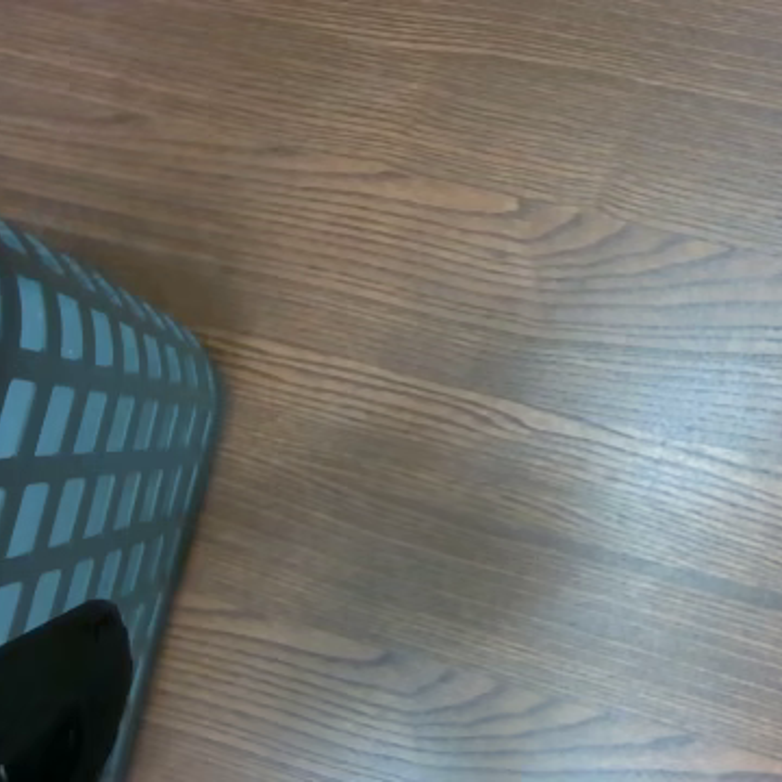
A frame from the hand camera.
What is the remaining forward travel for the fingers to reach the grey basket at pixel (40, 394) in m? roughly 0.139 meters
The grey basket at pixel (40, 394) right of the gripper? no
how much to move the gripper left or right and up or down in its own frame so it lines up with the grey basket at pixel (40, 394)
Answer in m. 0.150 meters left; 0.031 meters down
